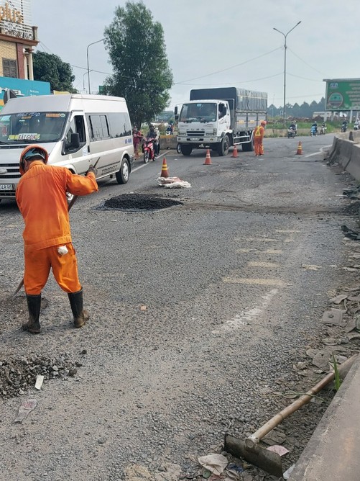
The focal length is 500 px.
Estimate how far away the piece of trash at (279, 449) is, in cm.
279.7
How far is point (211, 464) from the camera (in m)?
2.736
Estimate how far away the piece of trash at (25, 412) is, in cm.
330.9
